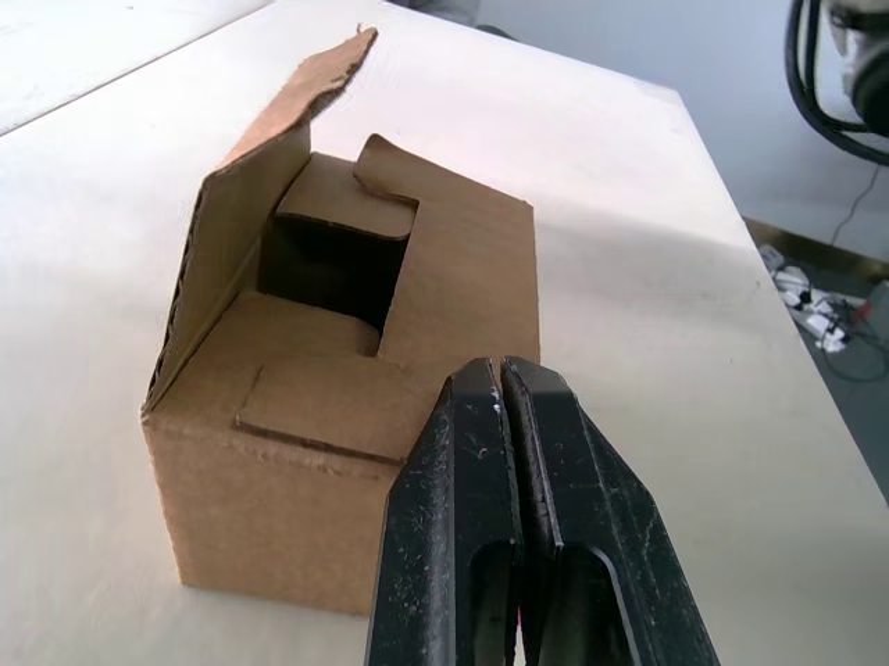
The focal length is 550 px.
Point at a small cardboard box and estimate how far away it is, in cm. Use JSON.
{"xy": [303, 447], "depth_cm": 8.8}
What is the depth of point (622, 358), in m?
0.219
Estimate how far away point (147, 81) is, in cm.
30.2
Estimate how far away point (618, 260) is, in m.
0.277
